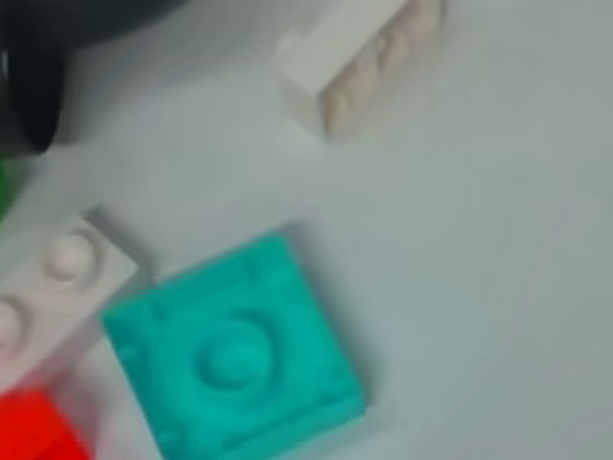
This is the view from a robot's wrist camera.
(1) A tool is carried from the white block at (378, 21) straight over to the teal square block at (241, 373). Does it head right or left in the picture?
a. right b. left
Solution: b
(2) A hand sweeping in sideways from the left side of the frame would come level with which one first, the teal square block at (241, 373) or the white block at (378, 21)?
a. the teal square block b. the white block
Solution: a
